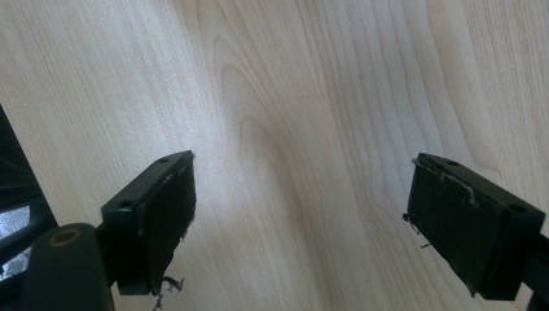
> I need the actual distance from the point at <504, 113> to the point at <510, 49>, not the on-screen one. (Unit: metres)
0.034 metres
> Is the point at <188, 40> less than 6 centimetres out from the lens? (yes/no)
no
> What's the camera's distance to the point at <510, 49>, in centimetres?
15.2 centimetres
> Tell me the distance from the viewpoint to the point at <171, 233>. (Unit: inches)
3.2 inches
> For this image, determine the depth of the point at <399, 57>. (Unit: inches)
6.0 inches
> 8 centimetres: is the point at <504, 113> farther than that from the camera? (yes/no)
yes
